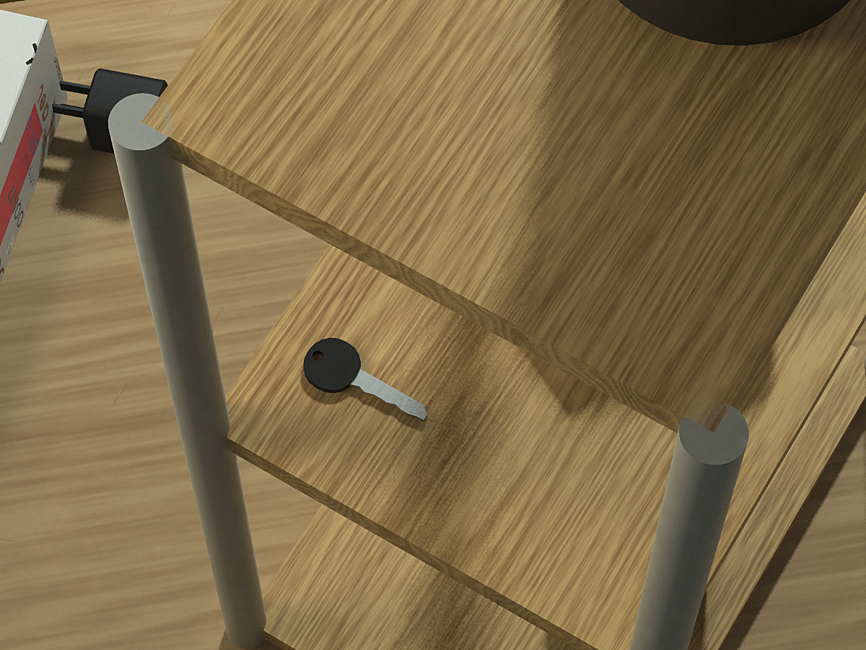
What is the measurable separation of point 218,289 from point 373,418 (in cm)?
29.0

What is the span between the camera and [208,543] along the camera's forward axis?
0.99 metres

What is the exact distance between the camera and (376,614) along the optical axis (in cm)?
108.9

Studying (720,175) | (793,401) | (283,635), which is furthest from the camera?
(283,635)

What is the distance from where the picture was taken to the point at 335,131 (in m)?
0.70

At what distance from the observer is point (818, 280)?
91.9 cm

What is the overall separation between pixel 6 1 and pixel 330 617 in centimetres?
85.9

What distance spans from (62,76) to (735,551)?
15.68 inches

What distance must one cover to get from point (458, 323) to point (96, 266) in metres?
0.31

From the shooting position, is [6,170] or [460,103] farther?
[6,170]

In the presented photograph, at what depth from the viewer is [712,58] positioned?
2.328ft

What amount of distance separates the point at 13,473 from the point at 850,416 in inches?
14.80

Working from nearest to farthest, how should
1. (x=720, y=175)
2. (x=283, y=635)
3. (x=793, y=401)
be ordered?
(x=720, y=175)
(x=793, y=401)
(x=283, y=635)

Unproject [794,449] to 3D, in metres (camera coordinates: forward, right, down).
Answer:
(1.122, 0.161, 0.055)

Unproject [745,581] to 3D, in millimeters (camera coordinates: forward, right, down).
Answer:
(1095, 136, 111)

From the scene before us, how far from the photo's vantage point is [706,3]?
69.4 cm

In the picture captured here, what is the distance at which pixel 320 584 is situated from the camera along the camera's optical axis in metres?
1.09

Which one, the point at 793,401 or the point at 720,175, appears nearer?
the point at 720,175

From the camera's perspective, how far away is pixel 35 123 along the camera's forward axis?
1.17m

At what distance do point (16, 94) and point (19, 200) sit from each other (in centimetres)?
6.0

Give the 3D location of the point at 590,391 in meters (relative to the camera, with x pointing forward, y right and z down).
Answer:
(0.900, 0.056, 0.024)

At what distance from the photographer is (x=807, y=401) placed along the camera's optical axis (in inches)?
35.36

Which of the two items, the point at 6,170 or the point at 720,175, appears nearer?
the point at 720,175
